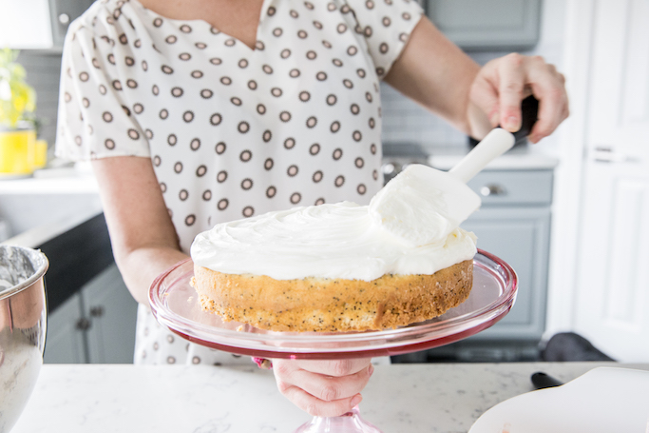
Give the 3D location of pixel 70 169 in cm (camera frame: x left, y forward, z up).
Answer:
(104, 207, 19)

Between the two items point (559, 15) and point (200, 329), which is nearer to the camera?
point (200, 329)

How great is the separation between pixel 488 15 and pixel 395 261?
2373 millimetres

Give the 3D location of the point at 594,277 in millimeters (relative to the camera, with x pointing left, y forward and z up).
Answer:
(-1209, 2270, -272)

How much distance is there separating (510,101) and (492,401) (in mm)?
386

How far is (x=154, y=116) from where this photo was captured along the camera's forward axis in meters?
0.87

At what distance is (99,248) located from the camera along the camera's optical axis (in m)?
1.66

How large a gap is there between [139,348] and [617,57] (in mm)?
2087

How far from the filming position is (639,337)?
83.0 inches

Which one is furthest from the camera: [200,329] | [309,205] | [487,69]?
[309,205]

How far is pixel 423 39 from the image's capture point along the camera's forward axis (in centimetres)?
102

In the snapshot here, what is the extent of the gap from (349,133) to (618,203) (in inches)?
66.2

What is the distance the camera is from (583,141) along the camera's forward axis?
2.23 meters

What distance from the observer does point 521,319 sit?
245cm

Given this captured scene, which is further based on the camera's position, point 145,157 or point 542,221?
point 542,221

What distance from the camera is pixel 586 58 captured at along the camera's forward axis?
7.08 ft

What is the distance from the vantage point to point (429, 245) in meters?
0.46

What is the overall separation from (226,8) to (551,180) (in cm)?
180

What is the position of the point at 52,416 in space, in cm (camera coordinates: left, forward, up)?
(33, 62, -24)

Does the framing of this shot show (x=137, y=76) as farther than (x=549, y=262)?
No

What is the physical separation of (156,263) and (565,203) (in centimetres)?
206

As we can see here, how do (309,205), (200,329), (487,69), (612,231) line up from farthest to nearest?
1. (612,231)
2. (309,205)
3. (487,69)
4. (200,329)

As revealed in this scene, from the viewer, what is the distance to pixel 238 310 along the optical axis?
0.46 meters
